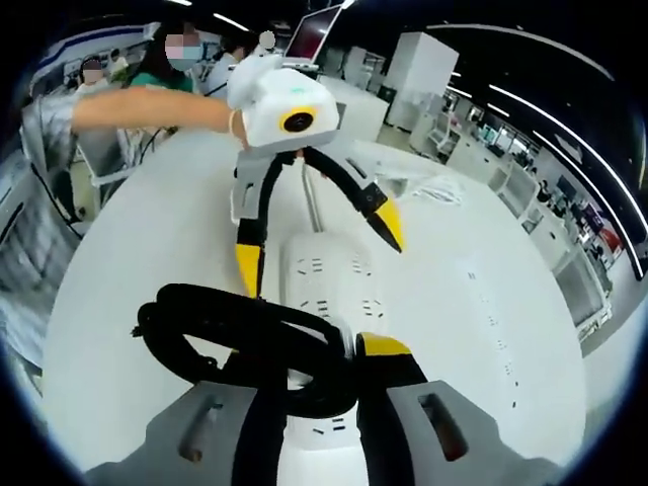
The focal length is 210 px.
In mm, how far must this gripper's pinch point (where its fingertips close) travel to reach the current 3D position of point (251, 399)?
81

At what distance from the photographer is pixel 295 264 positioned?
0.20 metres

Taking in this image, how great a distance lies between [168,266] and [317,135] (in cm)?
20.0

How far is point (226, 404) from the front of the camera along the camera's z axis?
0.161 feet

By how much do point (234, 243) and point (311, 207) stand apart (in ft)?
0.42

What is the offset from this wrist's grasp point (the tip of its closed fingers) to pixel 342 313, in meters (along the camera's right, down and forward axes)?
(0.006, 0.005, 0.045)

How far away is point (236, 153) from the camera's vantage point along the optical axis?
1.205ft

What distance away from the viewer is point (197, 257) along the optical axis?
204 mm

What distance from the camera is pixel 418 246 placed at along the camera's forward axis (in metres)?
0.30

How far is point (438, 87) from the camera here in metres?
2.99

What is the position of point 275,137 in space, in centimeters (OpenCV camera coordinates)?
(-3.7, -8.2, 15.0)

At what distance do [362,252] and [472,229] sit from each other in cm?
31.3

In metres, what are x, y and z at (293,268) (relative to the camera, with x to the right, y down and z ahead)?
(-0.028, 0.026, 0.200)

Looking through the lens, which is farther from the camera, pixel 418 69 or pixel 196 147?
pixel 418 69

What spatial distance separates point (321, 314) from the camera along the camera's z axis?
170 mm

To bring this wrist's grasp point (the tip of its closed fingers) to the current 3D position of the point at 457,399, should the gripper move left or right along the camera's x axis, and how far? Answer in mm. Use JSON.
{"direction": "right", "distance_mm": 35}

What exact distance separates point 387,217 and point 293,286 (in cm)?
10.9

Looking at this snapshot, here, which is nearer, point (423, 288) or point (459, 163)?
point (423, 288)

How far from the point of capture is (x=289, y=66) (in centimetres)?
46.7

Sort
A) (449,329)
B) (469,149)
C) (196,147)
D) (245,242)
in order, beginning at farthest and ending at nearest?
(469,149) → (196,147) → (449,329) → (245,242)

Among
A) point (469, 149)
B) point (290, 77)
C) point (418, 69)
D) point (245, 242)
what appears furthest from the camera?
point (418, 69)

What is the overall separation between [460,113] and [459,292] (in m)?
5.20

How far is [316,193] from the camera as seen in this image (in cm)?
33.7

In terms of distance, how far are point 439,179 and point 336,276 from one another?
369 mm

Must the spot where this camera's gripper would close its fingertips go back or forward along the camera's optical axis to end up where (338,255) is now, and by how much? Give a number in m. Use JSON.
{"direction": "forward", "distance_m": 0.089}

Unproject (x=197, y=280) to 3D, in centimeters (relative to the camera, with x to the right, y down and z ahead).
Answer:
(-12.6, 4.0, 18.8)

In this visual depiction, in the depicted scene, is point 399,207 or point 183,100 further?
point 399,207
